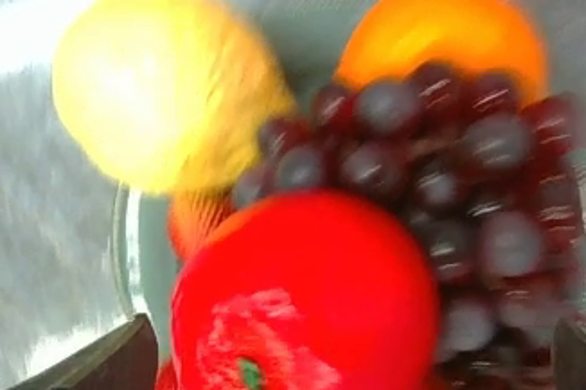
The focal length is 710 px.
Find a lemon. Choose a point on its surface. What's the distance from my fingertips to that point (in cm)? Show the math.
Where the fingertips would meet: at (354, 340), depth ≈ 14.9 cm
Lemon: at (164, 79), depth ≈ 23.0 cm
Ahead = object depth − fingertip depth = 23.0 − 14.9 = 8.1 cm
Right of the fingertips ≈ -6.3 cm
Down from the fingertips ≈ -7.4 cm
Total distance = √(ahead² + right² + down²) = √(8.1² + (-6.3)² + (-7.4)²) = 12.7 cm
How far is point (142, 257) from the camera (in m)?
0.314
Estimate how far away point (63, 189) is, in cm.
32.5
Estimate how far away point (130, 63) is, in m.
0.229
